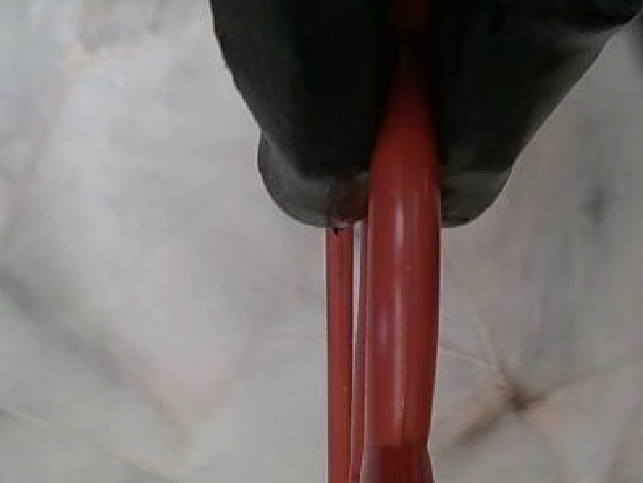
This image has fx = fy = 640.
Question: At what distance from the camera does point (393, 92) appear? Use mm. Just the number.
Answer: 66

Question: At what distance from the camera does point (590, 238) appear? Use mm. Just the number.
Answer: 622

Question: At what distance from the camera does point (252, 445) appear? Use mm. Just the number.
Answer: 637

Question: At what distance from the camera does point (516, 373) appear? Use mm. Just the number.
Answer: 627

